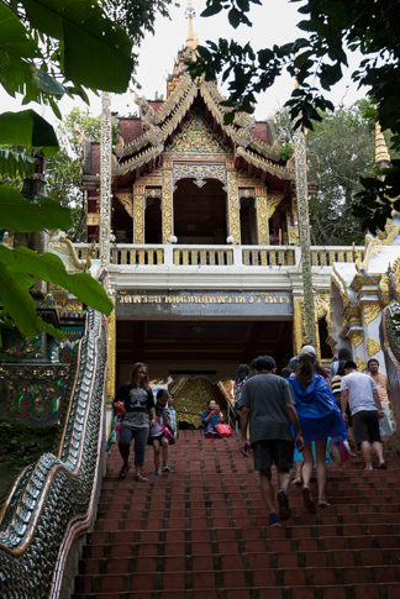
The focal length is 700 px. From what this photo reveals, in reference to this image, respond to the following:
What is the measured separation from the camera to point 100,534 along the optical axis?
16.2 ft

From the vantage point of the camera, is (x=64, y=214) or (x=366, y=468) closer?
(x=64, y=214)

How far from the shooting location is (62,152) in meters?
24.6

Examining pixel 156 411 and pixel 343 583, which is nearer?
pixel 343 583

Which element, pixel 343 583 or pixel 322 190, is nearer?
pixel 343 583

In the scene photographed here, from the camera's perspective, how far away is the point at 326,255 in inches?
666

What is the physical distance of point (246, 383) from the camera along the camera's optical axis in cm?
542

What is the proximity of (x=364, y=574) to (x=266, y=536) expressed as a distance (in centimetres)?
85

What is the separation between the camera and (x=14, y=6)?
14.9 ft

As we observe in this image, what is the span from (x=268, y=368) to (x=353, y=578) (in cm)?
184

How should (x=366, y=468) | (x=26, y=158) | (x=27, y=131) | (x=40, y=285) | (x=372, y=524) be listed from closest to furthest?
(x=27, y=131) → (x=26, y=158) → (x=372, y=524) → (x=366, y=468) → (x=40, y=285)

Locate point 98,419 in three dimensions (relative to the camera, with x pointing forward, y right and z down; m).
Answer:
(6.54, -0.95, 1.11)

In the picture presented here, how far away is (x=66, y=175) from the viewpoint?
2386 cm

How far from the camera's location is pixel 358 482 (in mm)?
6413

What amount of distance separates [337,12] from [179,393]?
1614cm

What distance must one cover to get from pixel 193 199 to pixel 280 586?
16.3 metres

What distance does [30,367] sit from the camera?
820 cm

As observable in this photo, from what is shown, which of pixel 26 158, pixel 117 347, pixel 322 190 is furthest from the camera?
pixel 322 190

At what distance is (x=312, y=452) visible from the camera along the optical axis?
6045 mm

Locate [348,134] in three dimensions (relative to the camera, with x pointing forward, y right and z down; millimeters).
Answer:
(25317, 5350, -5946)

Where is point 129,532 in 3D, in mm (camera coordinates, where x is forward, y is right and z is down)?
(4926, -499, 1640)

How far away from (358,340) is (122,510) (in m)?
9.25

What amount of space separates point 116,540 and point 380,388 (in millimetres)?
5103
